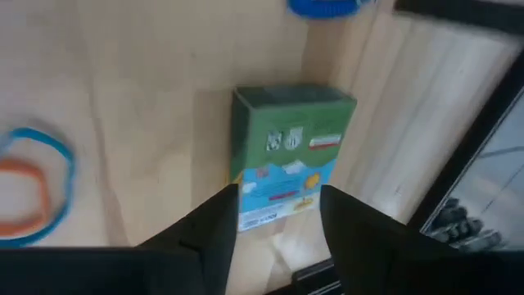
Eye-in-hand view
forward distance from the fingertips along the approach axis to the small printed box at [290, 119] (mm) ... 49
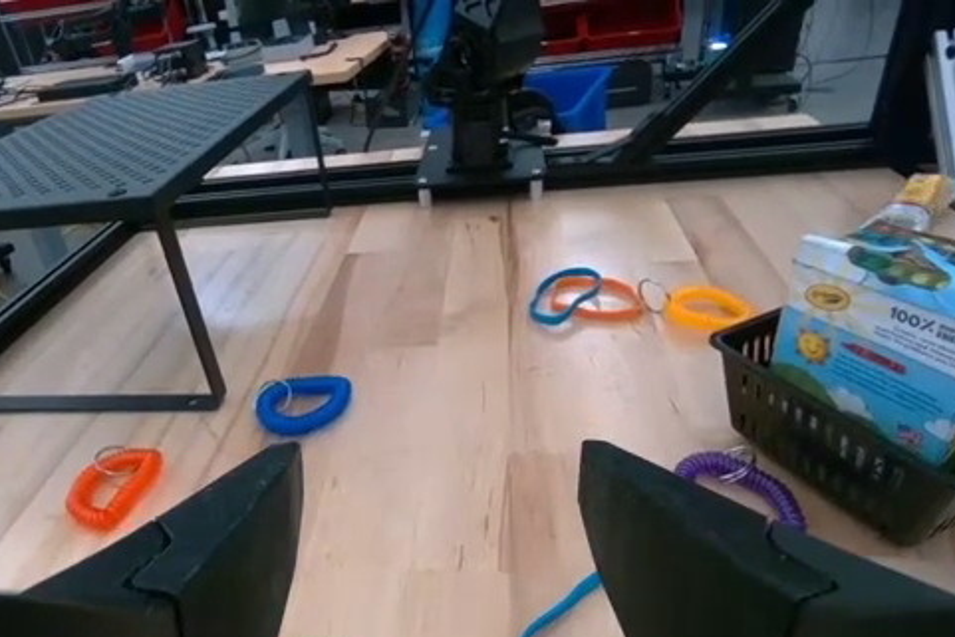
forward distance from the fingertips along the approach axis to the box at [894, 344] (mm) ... 120
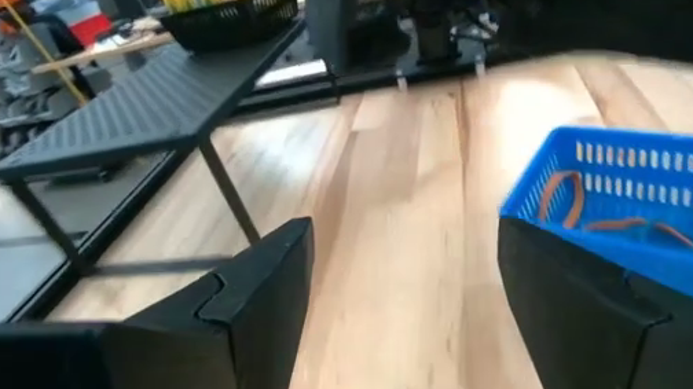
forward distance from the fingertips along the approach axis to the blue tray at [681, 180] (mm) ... 183
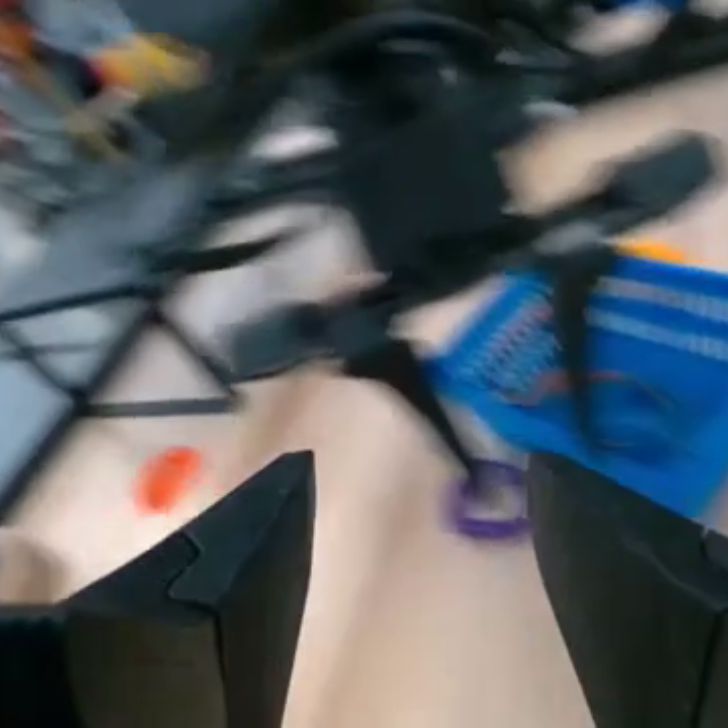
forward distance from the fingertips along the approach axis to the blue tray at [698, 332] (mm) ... 223
